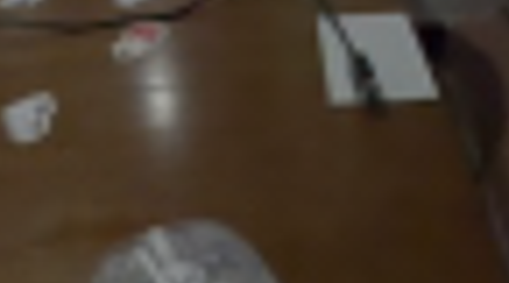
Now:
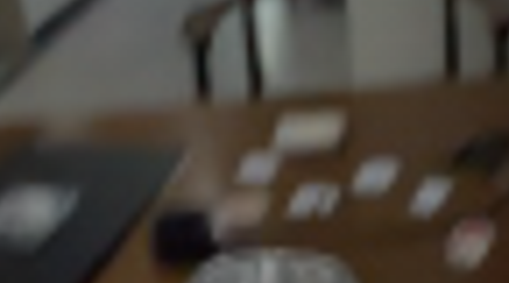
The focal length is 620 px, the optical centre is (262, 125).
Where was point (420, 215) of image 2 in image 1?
[110, 10]
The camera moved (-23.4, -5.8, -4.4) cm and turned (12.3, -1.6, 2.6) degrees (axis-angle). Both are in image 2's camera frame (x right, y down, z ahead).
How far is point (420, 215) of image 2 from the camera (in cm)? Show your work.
In image 1: (110, 10)
Lens distortion: too large to triangulate
Depth by eye ≈ 50.2 cm
